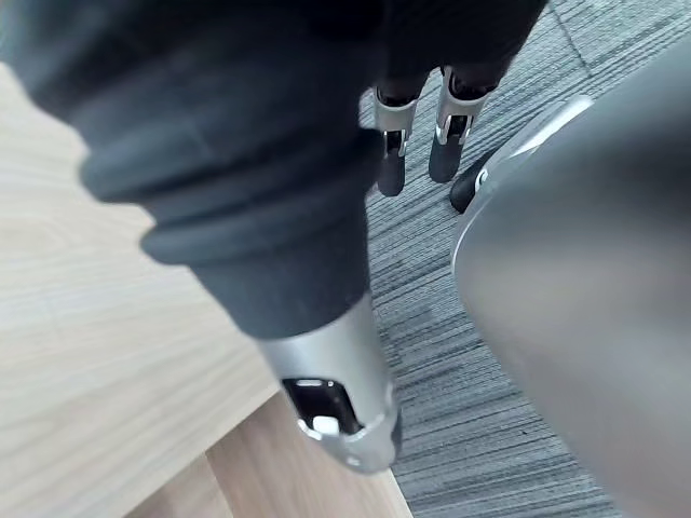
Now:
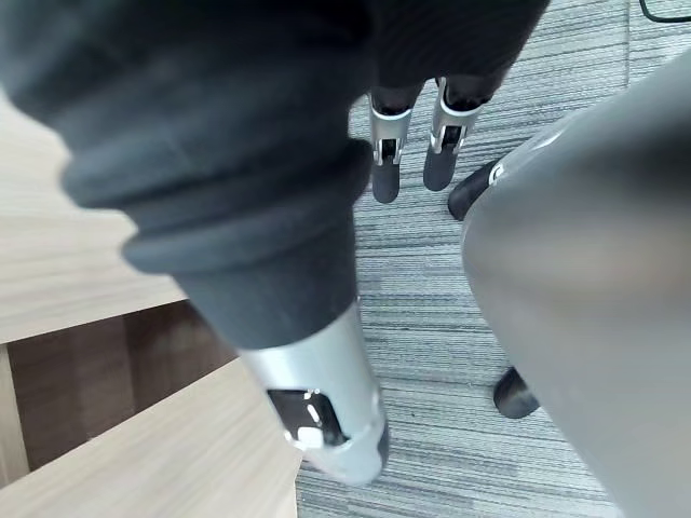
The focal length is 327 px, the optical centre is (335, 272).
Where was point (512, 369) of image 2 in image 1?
hidden
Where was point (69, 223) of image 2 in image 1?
[144, 376]
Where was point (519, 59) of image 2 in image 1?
hidden
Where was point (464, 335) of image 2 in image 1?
hidden
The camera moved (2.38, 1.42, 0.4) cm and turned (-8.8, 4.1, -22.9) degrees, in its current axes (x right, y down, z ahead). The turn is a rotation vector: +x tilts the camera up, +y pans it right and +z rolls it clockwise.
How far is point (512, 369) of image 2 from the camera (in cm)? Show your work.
In image 1: hidden, so can't triangulate
Depth by eye ≈ 55.0 cm
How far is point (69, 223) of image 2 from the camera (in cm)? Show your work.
In image 1: (144, 376)
Lens distortion: small
With the camera's turn undone = (144, 376) rotated by (8.8, -4.1, 22.9) degrees = (99, 239)
Parallax in x = 99 − 69 = 30 px
Pixels from centre = 99 − 335 = -236 px
Depth = (focal length × move right − pixels from centre × move ahead) / parallax = (327 × 2.38 − (-236) × 0.4) / 30 = (778.26 − (-94.4)) / 30 = 872.66 / 30 = 29.1 cm
